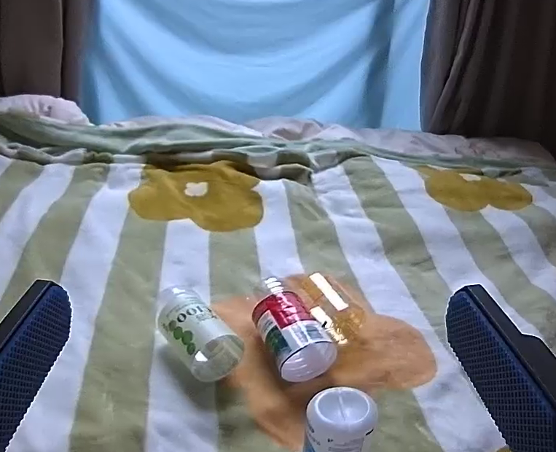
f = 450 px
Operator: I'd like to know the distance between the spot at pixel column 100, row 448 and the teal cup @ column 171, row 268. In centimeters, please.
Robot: I can't find the teal cup in this picture.
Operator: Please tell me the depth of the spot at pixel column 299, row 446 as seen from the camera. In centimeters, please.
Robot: 39.5 cm.
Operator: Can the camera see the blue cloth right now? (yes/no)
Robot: Yes.
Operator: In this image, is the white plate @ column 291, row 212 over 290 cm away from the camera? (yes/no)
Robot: I don't see the white plate anywhere in the frame.
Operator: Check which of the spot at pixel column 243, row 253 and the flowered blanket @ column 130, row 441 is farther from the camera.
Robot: The spot at pixel column 243, row 253.
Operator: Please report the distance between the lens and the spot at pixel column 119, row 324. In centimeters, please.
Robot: 50.8 cm.
